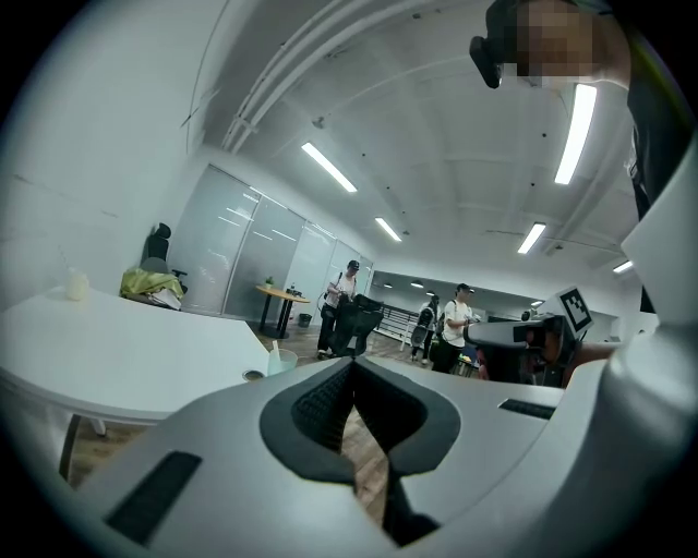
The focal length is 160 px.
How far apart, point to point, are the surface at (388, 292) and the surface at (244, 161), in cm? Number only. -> 579
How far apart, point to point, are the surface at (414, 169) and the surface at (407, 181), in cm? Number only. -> 38
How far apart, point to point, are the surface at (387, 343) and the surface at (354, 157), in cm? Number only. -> 429
